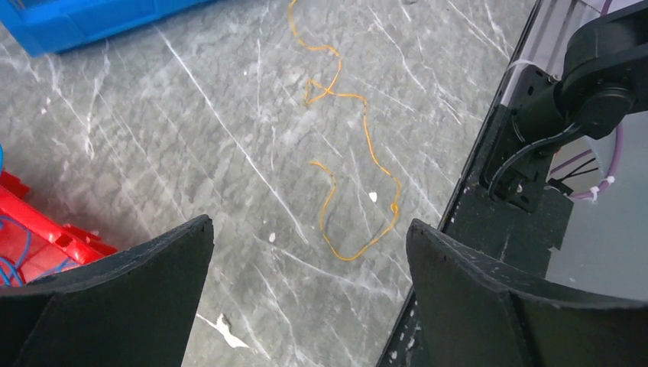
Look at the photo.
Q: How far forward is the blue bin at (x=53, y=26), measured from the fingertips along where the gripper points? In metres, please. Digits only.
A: 0.181
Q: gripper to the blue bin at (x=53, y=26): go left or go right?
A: left
